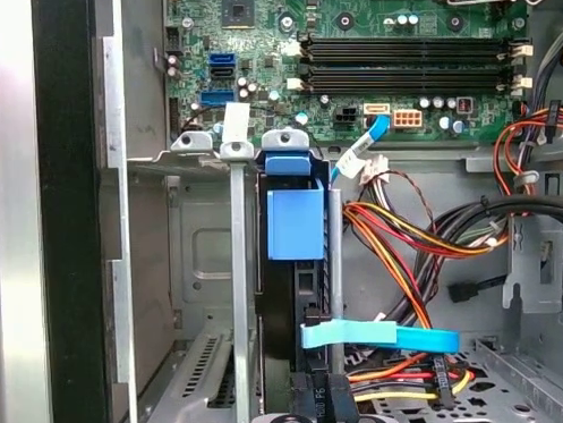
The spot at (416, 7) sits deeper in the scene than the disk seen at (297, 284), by 0.130 meters.
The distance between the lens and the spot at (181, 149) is 0.166 meters.
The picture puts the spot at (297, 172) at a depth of 0.164 meters.
